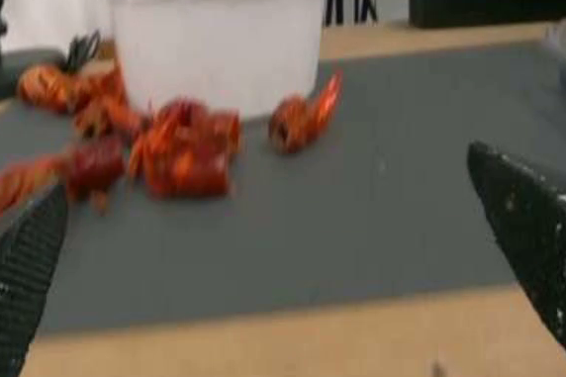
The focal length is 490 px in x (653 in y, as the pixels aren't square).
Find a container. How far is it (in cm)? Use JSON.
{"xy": [226, 37], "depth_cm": 38.0}
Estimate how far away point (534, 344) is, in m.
0.177
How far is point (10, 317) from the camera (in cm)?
9.1
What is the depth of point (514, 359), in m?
0.172
